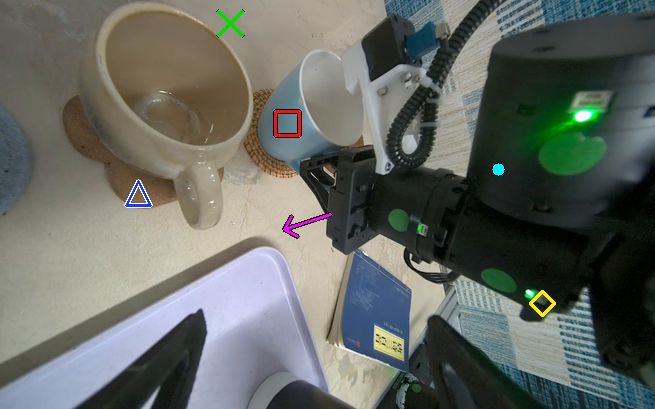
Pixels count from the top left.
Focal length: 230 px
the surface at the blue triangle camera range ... 191 millimetres.
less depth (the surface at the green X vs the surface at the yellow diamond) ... The surface at the yellow diamond.
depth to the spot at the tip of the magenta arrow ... 286 millimetres.
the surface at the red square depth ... 212 millimetres.
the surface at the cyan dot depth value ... 99 millimetres.
